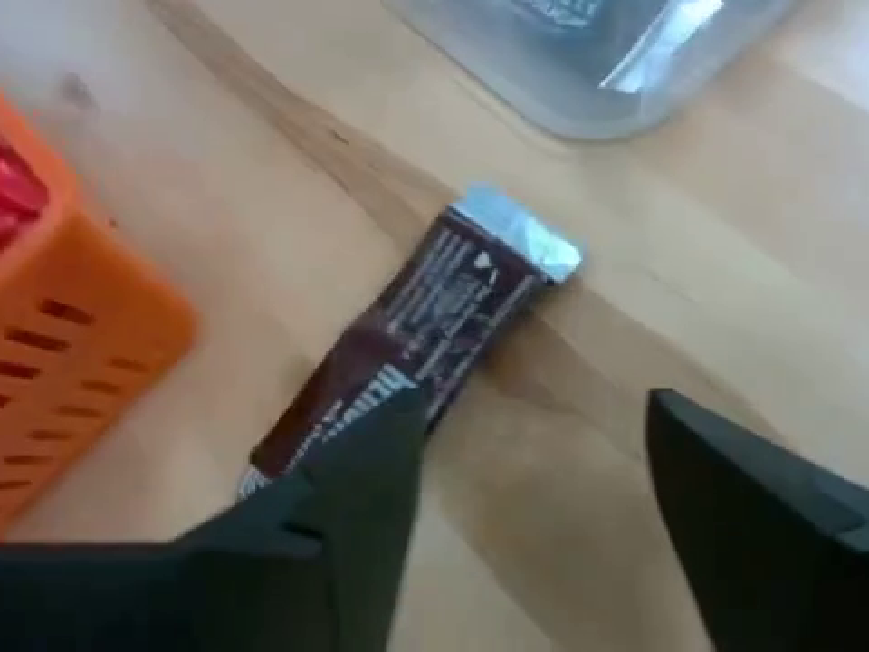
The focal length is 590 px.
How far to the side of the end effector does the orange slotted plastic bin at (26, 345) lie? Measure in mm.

Probably 92 millimeters left.

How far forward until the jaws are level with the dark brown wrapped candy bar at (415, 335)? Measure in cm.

Close to 2.6 centimeters.

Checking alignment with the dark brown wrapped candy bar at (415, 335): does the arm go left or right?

Left, judging by the image.

